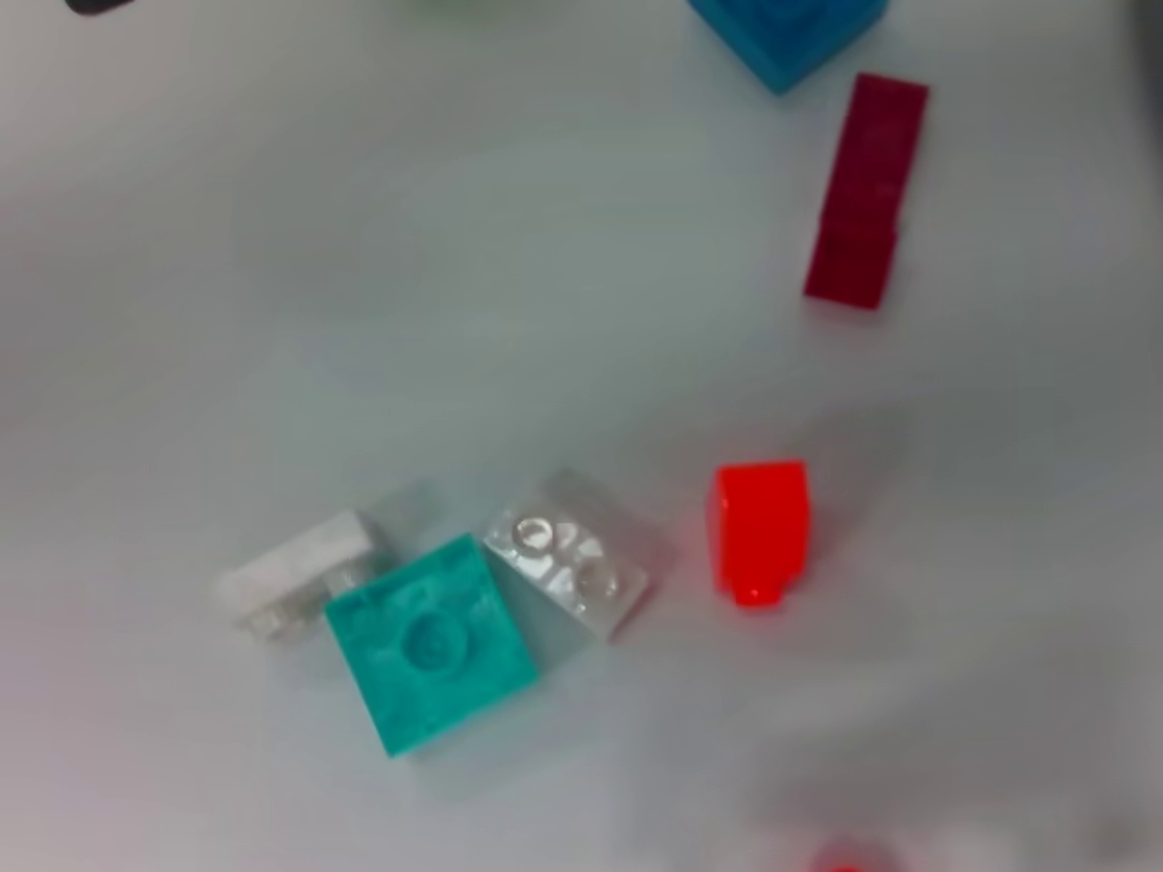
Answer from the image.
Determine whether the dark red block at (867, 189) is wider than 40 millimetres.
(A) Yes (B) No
B
